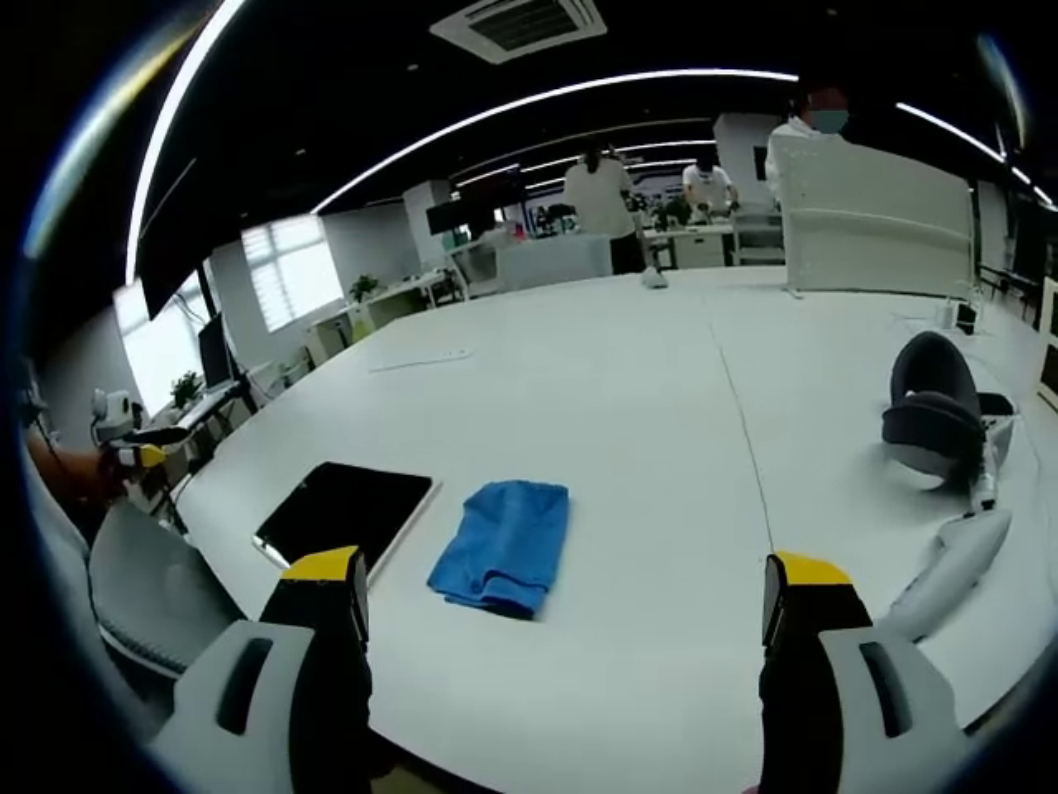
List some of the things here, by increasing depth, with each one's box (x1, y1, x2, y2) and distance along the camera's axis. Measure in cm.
white desk: [179, 268, 1058, 792], 14.5 cm
blue cloth: [428, 481, 569, 617], 21.4 cm
black tablet: [253, 462, 435, 571], 32.2 cm
white partition panel: [496, 233, 613, 291], 121.9 cm
gray office chair: [446, 246, 499, 299], 229.0 cm
white desk: [645, 223, 734, 270], 246.3 cm
green potted plant: [663, 195, 693, 227], 272.0 cm
computer monitor: [427, 200, 468, 235], 359.1 cm
white desk: [364, 268, 450, 306], 381.6 cm
green potted plant: [350, 275, 379, 303], 419.9 cm

